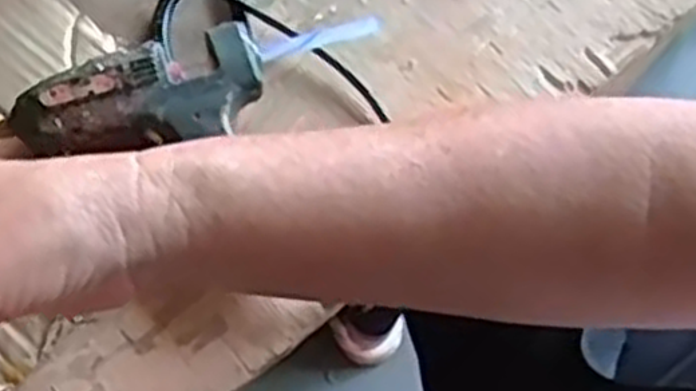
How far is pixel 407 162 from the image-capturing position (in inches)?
13.07

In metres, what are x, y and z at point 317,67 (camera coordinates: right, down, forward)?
(-0.015, -0.061, 0.485)

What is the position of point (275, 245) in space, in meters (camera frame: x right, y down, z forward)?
(-0.024, 0.016, 0.324)

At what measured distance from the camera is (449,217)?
1.082 feet

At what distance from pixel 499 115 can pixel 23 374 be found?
0.749 ft

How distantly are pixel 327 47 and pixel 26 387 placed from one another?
21.0 centimetres

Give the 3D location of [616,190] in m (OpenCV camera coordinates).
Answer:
(0.084, -0.002, 0.336)

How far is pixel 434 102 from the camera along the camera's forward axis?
1.607 feet

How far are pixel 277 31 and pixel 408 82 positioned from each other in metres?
0.067

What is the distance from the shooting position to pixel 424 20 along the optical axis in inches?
19.92

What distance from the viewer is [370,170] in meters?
0.328

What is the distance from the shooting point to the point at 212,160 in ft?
1.044

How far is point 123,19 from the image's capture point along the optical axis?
494mm

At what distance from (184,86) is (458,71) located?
0.138 metres

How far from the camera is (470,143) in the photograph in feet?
1.105

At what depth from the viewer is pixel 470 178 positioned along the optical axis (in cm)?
33.1
